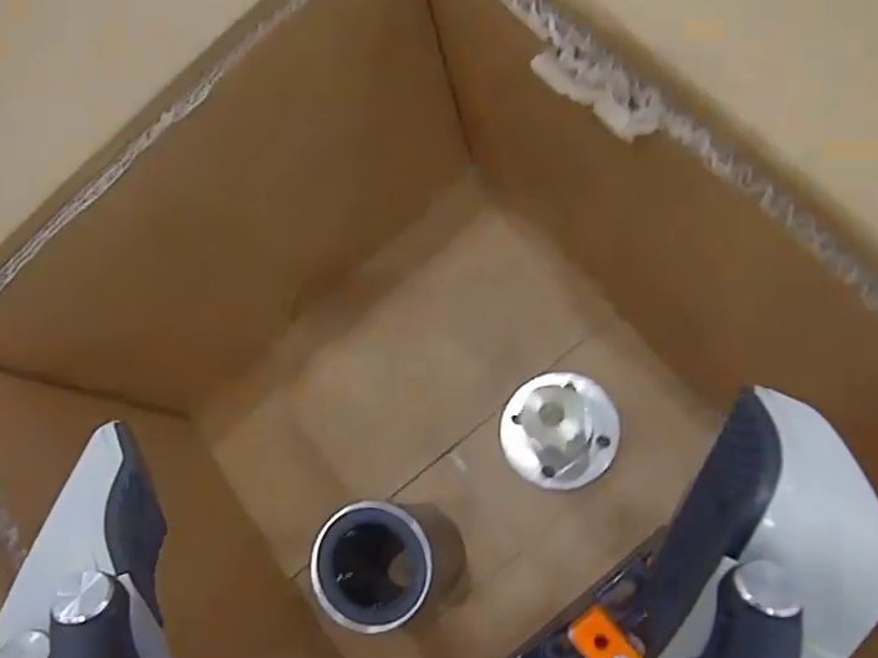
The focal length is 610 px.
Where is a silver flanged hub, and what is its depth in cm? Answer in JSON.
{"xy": [560, 435], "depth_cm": 28.7}
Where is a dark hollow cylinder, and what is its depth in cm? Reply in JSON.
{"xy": [378, 571], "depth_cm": 26.2}
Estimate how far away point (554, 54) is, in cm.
17.3
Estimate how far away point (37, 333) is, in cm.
23.2
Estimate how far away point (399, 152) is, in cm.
28.3
